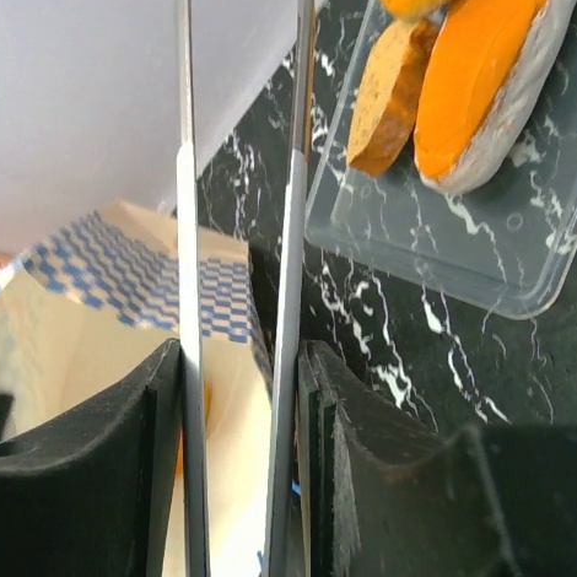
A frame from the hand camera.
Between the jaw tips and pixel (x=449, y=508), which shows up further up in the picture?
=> the jaw tips
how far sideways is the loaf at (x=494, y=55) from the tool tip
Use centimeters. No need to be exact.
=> right 15
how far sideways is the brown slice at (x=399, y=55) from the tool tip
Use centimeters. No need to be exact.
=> right 10
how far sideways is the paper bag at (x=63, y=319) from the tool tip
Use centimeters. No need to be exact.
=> left 14
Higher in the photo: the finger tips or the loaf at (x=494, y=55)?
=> the loaf at (x=494, y=55)
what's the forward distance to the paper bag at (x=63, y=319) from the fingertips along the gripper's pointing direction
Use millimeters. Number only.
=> 144
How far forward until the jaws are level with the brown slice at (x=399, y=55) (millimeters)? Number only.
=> 283
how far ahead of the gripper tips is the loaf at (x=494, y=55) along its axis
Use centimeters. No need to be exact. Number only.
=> 23
